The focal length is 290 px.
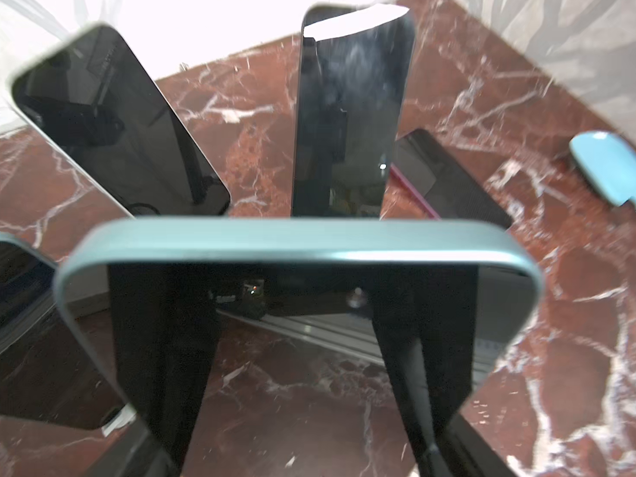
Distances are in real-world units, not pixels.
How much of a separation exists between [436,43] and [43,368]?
55.9 centimetres

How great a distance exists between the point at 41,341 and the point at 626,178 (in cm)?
54.6

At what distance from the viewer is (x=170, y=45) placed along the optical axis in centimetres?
38.2

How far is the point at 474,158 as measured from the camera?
1.176ft

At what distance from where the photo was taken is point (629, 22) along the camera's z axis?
1.278 ft

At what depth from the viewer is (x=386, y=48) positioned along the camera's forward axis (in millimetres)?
181

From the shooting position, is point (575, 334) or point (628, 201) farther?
point (628, 201)

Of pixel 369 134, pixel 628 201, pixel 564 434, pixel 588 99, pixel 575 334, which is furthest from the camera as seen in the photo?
pixel 588 99

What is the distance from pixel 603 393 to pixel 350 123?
0.305m

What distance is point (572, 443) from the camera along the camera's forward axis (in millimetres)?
248

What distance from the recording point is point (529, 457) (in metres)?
0.241

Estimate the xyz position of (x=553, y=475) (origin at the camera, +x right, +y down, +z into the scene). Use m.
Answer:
(0.180, 0.170, 0.238)

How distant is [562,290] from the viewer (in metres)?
0.300

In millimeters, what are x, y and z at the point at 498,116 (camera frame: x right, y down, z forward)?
(237, -151, 391)

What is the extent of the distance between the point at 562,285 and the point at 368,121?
259 mm

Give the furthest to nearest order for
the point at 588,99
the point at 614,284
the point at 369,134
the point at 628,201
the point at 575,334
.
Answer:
the point at 588,99, the point at 628,201, the point at 614,284, the point at 575,334, the point at 369,134

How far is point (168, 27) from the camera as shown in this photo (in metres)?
0.366

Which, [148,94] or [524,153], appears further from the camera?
[524,153]

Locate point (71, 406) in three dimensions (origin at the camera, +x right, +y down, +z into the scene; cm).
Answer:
(-15.6, 9.9, 17.7)

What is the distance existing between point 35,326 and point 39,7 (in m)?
0.347

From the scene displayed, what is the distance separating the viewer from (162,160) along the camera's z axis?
201 millimetres

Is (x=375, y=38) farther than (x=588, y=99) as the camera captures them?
No

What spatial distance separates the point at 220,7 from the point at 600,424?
0.588 m
